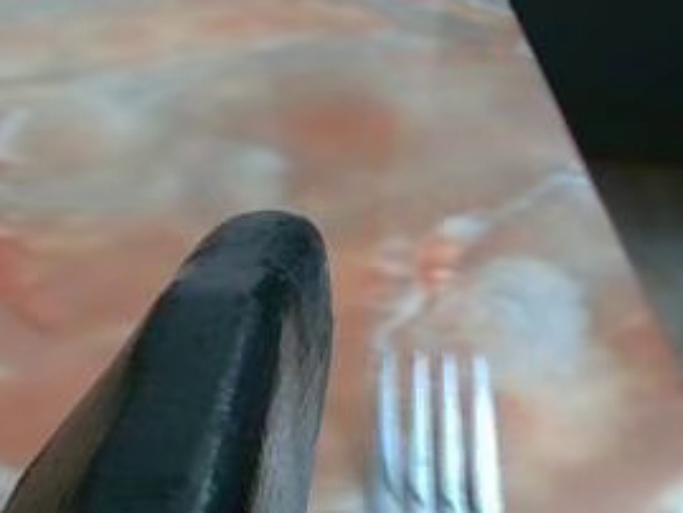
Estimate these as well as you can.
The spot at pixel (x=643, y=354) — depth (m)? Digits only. 0.243
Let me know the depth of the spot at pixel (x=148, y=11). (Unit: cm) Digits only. 42.4
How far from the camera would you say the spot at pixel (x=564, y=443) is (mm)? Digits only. 213
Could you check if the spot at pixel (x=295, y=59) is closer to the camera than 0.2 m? no
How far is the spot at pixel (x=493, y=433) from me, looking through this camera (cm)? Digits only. 21.4
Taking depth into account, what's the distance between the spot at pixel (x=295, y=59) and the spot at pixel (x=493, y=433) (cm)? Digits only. 21.6
